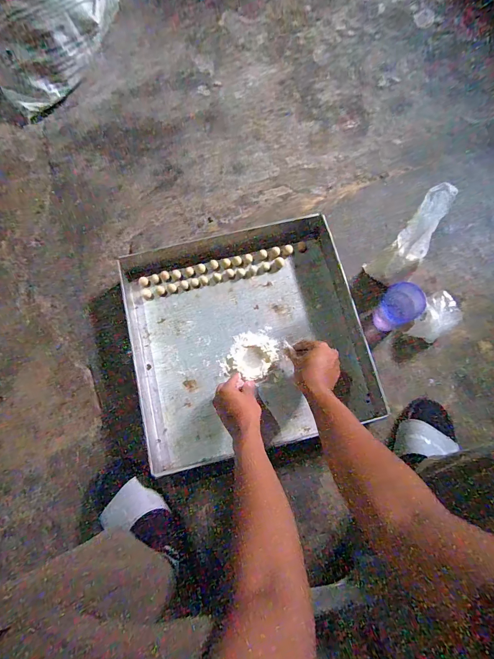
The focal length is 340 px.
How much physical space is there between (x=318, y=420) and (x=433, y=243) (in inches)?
19.91

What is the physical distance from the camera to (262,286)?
75.6 centimetres

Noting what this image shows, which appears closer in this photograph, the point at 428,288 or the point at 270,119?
the point at 428,288

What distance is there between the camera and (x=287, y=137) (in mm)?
872

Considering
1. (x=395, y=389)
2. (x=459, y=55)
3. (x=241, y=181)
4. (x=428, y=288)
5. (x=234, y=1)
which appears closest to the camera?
(x=395, y=389)

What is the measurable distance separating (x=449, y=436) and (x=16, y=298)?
0.950 m

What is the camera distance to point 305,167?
84.9 centimetres

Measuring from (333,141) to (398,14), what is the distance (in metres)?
0.490

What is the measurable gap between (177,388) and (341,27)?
42.52 inches

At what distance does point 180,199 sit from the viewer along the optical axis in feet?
2.725

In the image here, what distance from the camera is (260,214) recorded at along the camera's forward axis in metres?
0.803

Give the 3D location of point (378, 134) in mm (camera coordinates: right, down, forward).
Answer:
(329, -485, 876)

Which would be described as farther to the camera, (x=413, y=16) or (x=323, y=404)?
(x=413, y=16)

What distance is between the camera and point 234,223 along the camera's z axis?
2.615 ft

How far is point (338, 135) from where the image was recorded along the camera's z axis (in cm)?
87.6

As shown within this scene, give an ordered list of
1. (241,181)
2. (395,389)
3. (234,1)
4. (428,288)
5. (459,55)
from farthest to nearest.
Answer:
(234,1)
(459,55)
(241,181)
(428,288)
(395,389)

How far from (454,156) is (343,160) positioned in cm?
25.4

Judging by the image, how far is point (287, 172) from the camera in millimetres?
842

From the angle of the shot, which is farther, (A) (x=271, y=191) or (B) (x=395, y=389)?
(A) (x=271, y=191)

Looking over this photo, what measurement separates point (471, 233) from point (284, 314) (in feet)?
1.483

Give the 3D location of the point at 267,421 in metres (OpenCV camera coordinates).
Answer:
(0.042, 0.186, 0.662)

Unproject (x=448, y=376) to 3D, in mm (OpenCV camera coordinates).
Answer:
(409, 97, 670)

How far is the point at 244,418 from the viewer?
559 mm
